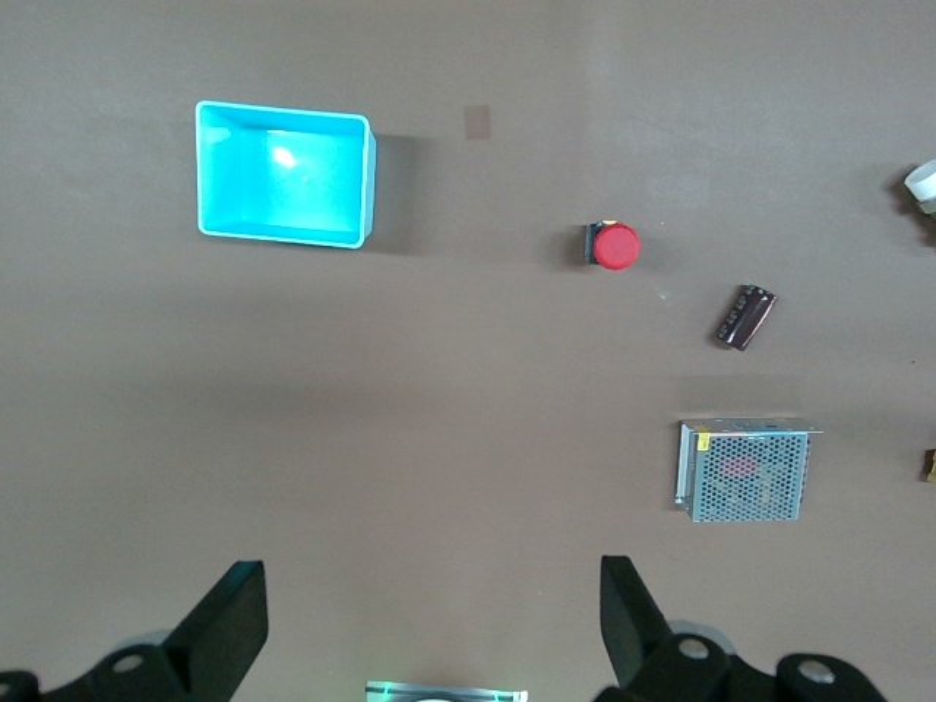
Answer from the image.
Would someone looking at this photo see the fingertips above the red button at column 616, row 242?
No.
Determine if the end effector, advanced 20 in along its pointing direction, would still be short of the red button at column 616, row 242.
no
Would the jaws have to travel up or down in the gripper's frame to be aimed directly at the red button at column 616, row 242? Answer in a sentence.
In the tool frame, pointing straight at the red button at column 616, row 242 requires the gripper to move up.
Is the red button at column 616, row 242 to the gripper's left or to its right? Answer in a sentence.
To grasp the red button at column 616, row 242, the jaws have to slide right.
